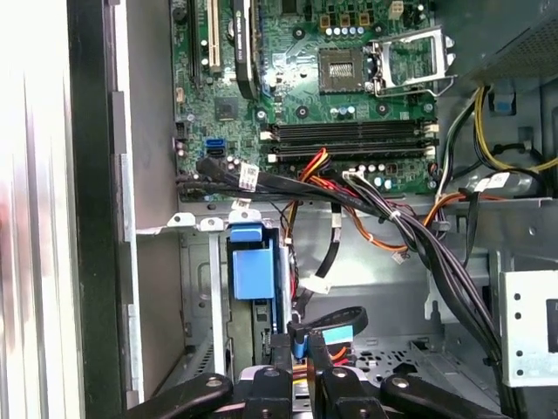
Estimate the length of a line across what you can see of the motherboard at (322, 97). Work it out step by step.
Actual size: about 24.1 cm
Opposite edges: (175, 97), (433, 97)
Size in the image = 433 - 175 = 258 px
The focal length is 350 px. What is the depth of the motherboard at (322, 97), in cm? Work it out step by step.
Depth = focal length * actual size / size in the image = 350 * 24.1 / 258 = 32.7 cm
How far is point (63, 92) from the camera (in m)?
0.343
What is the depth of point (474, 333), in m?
0.214
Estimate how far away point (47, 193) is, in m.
0.344
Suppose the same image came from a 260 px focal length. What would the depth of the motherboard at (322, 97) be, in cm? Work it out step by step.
Depth = focal length * actual size / size in the image = 260 * 24.1 / 258 = 24.3 cm
